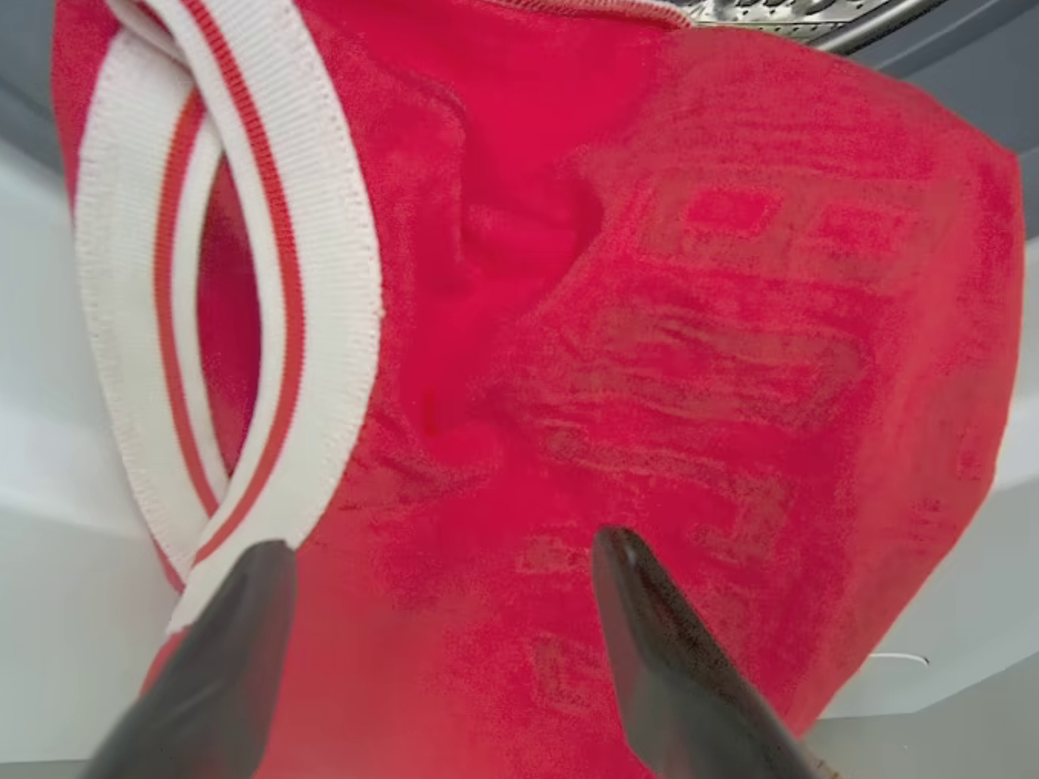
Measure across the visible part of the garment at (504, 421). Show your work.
Physical span ≈ 18.1 cm
Endpoints: (116, 432), (1007, 407)
Span in the image = √((1007 - 116)² + (432 - 407)²) = 891 px
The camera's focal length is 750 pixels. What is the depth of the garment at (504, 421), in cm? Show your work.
Depth = focal length × physical span / span in the image = 750 × 18.1 / 891 = 15.2 cm
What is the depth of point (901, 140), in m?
0.140
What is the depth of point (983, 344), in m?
0.144
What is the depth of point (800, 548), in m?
0.161
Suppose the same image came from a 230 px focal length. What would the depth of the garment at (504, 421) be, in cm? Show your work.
Depth = focal length × physical span / span in the image = 230 × 18.1 / 891 = 4.7 cm
